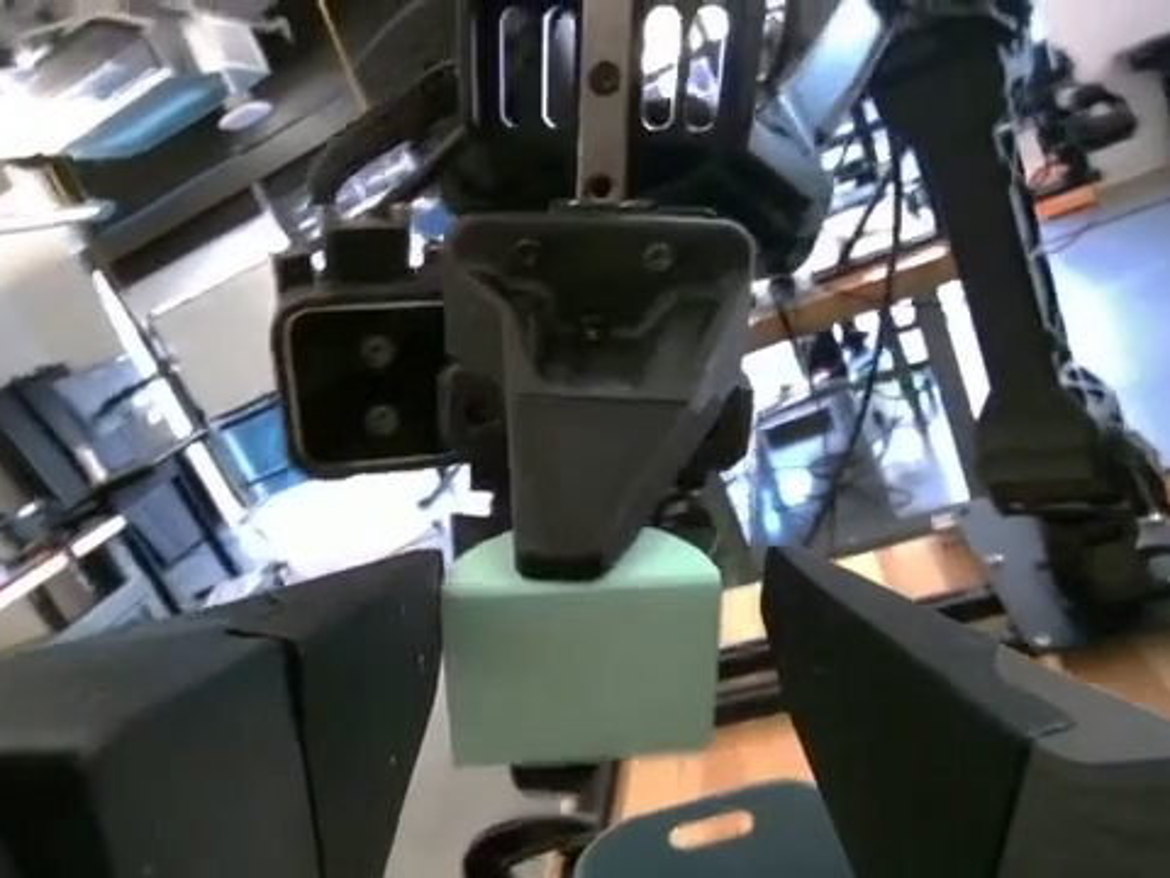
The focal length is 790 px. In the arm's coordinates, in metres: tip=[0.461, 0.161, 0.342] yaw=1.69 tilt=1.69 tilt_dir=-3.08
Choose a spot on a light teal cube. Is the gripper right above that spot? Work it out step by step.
Light teal cube: at (578, 657)
Going straight down, the gripper lands at: (602, 585)
Error right in the picture ≈ -0.006 m
Error up in the picture ≈ -0.008 m
Picture right, in the arm's axes = (cos(yaw), sin(yaw)) = (cos(1.69), sin(1.69)) = (-0.119, 0.993)
Picture up, in the arm's axes = (-sin(yaw), cos(yaw)) = (-0.993, -0.119)
Move = error right * picture right + error up * picture up = -0.006 * (-0.119, 0.993) + (-0.008) * (-0.993, -0.119) = (0.009, -0.005) m
Target = tip + move = (0.461, 0.161) + (0.009, -0.005) = (0.470, 0.156) m
Distance to move = sqrt(0.009^2 + (-0.005)^2) = 0.010 m
Lined up (within 0.02 m)? 0.010 < 0.02, so yes
